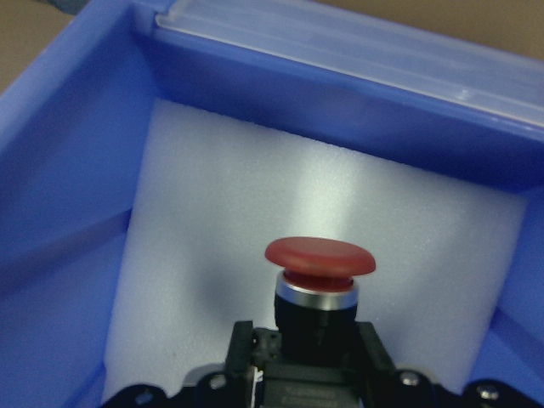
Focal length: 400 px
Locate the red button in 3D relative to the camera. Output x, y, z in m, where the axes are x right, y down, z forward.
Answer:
0.017, 0.022, 0.144
